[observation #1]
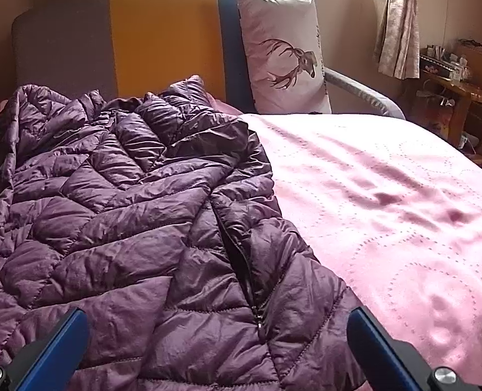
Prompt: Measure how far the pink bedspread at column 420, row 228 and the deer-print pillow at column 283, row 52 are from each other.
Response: Looks like 0.886 m.

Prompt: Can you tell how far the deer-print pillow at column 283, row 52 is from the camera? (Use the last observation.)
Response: Its depth is about 1.019 m.

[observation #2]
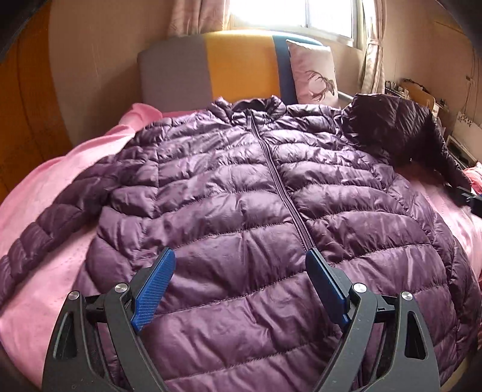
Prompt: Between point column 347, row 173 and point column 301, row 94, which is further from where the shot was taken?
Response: Point column 301, row 94 is more distant.

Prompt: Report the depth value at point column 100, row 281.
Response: I'd say 0.116 m.

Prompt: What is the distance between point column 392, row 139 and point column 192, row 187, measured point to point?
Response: They're about 0.361 m apart.

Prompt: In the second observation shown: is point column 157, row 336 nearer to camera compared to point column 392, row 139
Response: yes

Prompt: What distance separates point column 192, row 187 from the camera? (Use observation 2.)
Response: I'd estimate 0.197 m.

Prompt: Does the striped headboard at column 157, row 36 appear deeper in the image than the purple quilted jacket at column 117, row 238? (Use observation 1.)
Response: yes

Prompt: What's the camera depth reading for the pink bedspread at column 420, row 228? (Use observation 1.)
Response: I'd say 0.320 m.

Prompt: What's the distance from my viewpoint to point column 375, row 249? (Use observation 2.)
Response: That's 0.128 m.

